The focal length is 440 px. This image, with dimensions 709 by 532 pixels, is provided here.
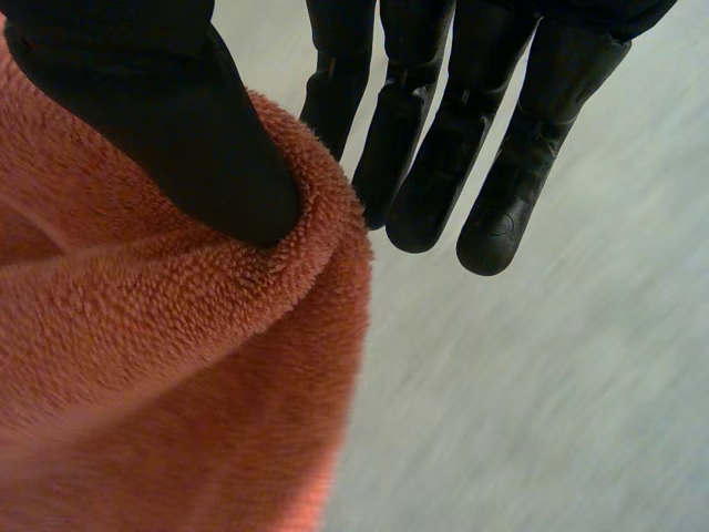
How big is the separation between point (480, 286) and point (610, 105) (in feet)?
0.987

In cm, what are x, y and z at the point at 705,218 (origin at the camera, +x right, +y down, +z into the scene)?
(44.5, -5.5, 54.2)

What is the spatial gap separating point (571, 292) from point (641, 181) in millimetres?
173

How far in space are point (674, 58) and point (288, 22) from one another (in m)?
0.537

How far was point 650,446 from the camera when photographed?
1.672 feet

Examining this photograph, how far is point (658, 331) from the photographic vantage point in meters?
0.528

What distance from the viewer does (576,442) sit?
51.8 cm

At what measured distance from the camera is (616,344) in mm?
531

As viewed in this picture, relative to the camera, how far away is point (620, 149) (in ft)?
1.858

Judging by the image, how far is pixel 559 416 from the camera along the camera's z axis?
1.723 ft

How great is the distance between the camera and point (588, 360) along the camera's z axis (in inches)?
20.94

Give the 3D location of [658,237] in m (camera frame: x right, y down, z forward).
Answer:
(0.388, -0.031, 0.545)

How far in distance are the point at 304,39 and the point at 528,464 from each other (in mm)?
651

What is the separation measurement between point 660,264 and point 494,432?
0.968 ft

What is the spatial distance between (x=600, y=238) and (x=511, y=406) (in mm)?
241

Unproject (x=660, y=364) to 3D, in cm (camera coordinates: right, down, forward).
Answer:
(37.5, 12.3, 52.2)

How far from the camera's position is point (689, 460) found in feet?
1.646

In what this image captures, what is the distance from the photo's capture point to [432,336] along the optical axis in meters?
0.554
